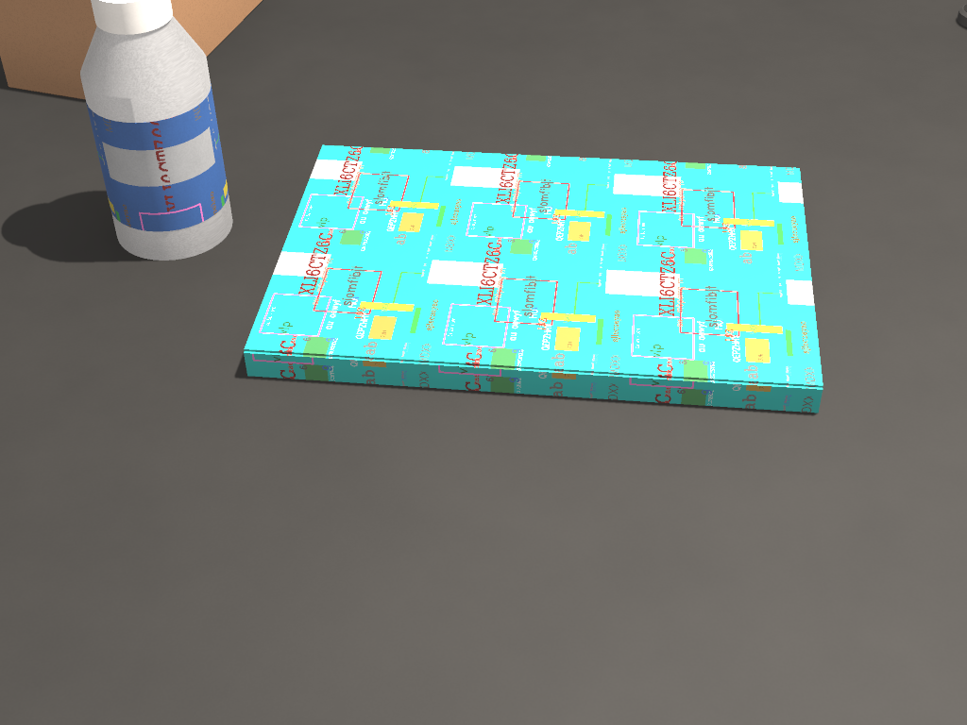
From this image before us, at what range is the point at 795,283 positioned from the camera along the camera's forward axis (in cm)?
54.9

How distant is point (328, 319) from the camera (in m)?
0.54

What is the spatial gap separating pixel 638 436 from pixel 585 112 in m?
0.23

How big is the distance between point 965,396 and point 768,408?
2.95 inches

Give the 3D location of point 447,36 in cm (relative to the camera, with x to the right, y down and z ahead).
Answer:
(-1.9, -17.5, 74.0)

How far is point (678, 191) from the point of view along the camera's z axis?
1.972 ft

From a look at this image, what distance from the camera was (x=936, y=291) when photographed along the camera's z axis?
56.5cm

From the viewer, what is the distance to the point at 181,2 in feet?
2.26

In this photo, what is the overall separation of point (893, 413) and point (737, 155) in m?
0.18

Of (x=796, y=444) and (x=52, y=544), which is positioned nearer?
(x=52, y=544)

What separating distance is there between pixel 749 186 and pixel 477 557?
0.23 metres

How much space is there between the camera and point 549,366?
0.51m

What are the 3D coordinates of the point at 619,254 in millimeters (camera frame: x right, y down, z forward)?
(56, -44, 566)

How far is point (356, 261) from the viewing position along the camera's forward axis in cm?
56.6

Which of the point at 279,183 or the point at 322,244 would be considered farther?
the point at 279,183

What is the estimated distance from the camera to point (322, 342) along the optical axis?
52.6cm

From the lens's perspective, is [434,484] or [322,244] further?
[322,244]
